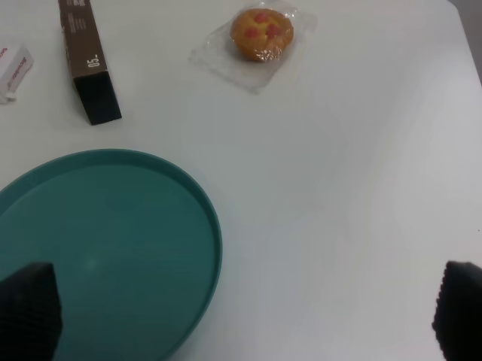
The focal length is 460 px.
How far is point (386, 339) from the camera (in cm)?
36.1
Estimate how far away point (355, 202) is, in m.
0.435
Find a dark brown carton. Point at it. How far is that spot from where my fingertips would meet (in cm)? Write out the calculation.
Where the fingertips would meet: pixel (251, 294), depth: about 12.0 cm
Dark brown carton: pixel (89, 73), depth: about 44.2 cm
Forward = object depth - fingertip depth = 44.2 - 12.0 = 32.2 cm
Right of the fingertips: about -14.9 cm
Down from the fingertips: about -13.3 cm
Straight-line distance = sqrt(forward^2 + right^2 + down^2) = sqrt(32.2^2 + (-14.9)^2 + (-13.3)^2) = 37.9 cm
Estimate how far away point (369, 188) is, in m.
0.444
